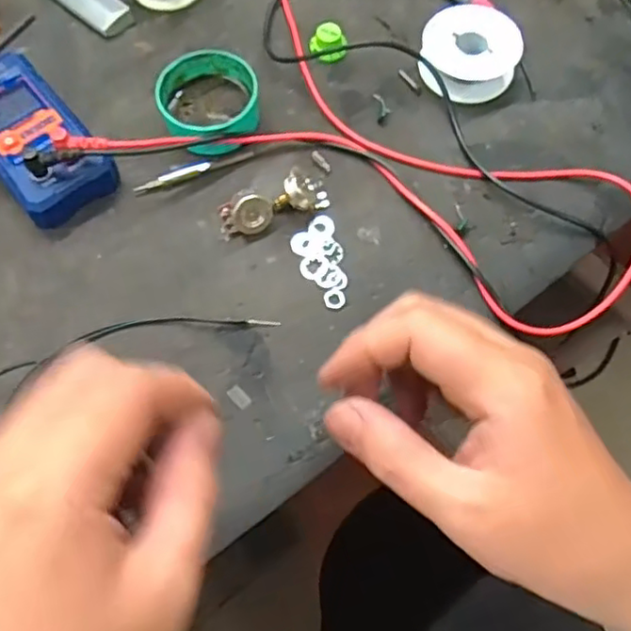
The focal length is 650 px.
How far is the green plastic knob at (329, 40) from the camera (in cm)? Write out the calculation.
Edge pixels: (328, 21), (328, 63)
Actual span ≈ 2.8 cm
Span in pixels = 63 − 21 = 42 px
Depth = focal length × actual span / span in pixels = 650 × 2.8 / 42 = 43.3 cm
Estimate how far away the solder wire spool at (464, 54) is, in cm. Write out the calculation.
Edge pixels: (420, 51), (524, 51)
Actual span ≈ 6.7 cm
Span in pixels = 524 − 420 = 104 px
Depth = focal length × actual span / span in pixels = 650 × 6.7 / 104 = 41.9 cm
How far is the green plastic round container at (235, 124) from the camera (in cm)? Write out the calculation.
Edge pixels: (207, 49), (207, 156)
Actual span ≈ 6.6 cm
Span in pixels = 156 − 49 = 107 px
Depth = focal length × actual span / span in pixels = 650 × 6.6 / 107 = 40.1 cm
